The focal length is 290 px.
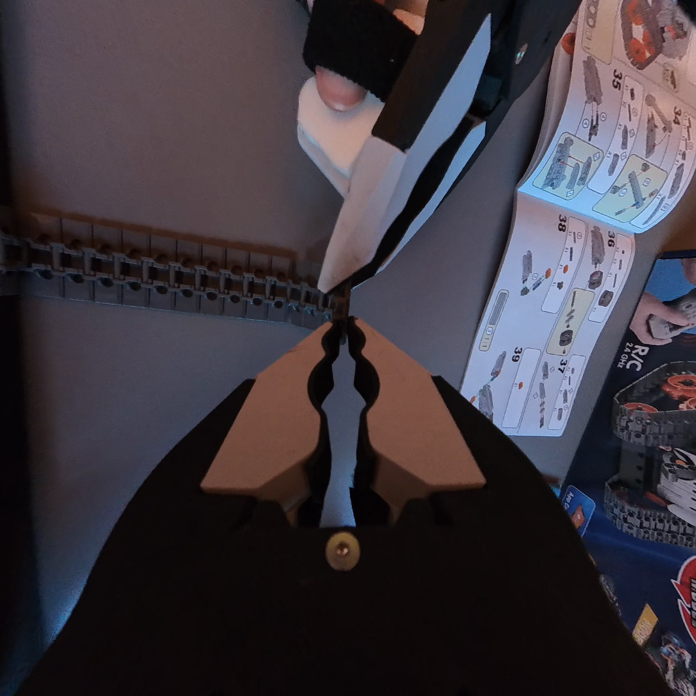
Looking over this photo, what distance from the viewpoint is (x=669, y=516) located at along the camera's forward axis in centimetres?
21.6

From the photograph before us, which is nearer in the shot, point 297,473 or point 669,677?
point 297,473

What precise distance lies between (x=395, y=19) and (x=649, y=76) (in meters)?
0.224

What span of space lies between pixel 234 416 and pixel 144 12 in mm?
186

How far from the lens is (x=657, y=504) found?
0.733ft

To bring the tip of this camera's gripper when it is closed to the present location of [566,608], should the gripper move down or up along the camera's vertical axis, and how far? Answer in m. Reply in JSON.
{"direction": "down", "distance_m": 0.053}

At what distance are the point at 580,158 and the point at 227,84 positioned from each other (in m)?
0.214

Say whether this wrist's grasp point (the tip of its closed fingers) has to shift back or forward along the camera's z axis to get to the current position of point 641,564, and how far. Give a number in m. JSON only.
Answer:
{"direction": "forward", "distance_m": 0.072}

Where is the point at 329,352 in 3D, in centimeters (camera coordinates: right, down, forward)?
(-0.7, 0.2, 11.0)

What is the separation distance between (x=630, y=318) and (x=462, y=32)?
0.294 metres

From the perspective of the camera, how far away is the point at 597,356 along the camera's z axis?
0.262 meters

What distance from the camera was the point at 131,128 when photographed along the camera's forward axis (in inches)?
5.47

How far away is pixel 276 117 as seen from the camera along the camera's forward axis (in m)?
0.154

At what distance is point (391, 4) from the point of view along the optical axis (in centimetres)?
10.4

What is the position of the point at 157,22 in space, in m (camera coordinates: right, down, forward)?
(-0.086, -0.148, 0.132)

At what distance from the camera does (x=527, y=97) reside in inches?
7.40

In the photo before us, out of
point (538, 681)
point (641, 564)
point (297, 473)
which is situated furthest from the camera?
point (641, 564)

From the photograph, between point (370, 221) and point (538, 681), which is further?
point (370, 221)

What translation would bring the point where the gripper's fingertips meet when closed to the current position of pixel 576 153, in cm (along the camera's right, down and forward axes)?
(14.7, -11.1, 3.2)

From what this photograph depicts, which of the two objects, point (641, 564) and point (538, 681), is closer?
point (538, 681)

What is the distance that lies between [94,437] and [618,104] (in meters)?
0.377

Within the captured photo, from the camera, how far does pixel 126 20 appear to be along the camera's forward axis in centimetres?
13.0

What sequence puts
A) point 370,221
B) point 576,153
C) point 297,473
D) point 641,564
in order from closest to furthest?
point 297,473 < point 370,221 < point 576,153 < point 641,564

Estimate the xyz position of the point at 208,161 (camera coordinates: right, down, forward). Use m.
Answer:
(-0.072, -0.096, 0.150)

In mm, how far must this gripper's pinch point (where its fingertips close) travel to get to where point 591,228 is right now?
211

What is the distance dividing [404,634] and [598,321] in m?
0.295

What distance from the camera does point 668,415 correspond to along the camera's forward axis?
0.743ft
